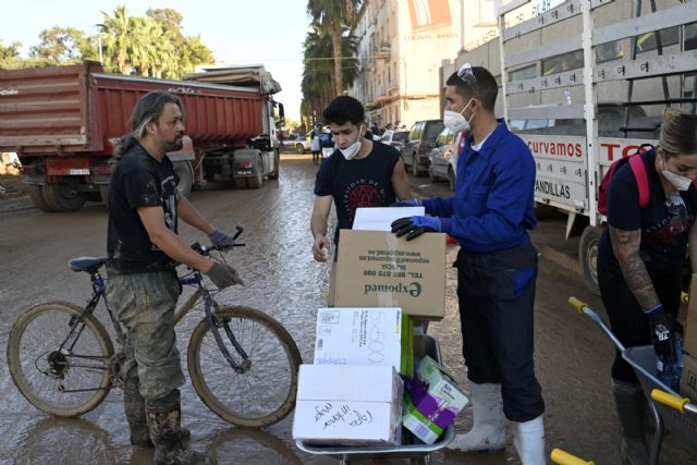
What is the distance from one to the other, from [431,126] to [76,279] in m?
13.2

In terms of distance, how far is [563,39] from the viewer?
19.4 feet

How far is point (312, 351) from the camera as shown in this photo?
505cm

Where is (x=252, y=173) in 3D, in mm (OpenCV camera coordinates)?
(-2764, -1687, 18547)

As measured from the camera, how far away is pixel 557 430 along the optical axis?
11.9ft

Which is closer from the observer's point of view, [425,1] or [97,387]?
[97,387]

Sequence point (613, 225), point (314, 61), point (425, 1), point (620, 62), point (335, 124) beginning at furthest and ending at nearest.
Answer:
point (314, 61) > point (425, 1) > point (620, 62) > point (335, 124) > point (613, 225)

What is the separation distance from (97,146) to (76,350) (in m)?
10.0

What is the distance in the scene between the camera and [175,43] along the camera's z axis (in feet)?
216

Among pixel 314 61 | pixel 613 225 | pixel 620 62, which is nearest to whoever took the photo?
pixel 613 225

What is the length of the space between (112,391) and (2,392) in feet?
2.48

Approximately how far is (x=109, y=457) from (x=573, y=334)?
11.7 ft

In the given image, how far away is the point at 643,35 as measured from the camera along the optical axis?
5.25 m

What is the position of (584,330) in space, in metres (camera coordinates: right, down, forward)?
(1.94, 0.81, 5.32)

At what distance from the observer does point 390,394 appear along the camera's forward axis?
220cm

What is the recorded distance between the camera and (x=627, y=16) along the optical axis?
18.0 feet

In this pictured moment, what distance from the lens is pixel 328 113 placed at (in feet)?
11.4

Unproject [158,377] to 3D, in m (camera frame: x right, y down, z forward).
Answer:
(-0.96, 0.73, 3.27)

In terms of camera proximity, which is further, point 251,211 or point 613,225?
point 251,211

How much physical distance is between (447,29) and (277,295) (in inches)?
1494

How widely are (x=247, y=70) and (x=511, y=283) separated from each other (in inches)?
712

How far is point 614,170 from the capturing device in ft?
9.92

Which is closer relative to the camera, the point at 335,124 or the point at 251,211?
the point at 335,124
